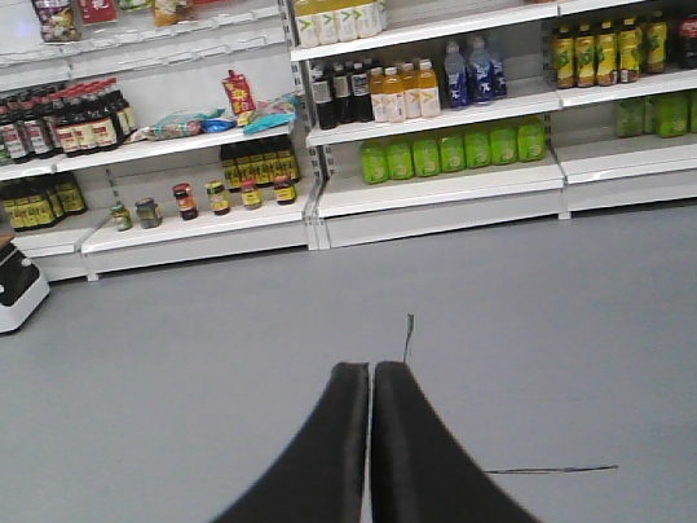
How far from the camera would you say the spot at (463, 414) is in m? Reply in plain English.
The distance from the camera to the spot at (463, 414) is 1.46 m.

Along the viewing direction, how far away is the spot at (358, 20) in m? Reply in plain English.
In this image, the depth of the spot at (358, 20) is roughly 2.15 m.

Say the depth of the spot at (84, 201). [m] Reply in plain English.
Measured from the camera, the spot at (84, 201) is 2.90 m away.

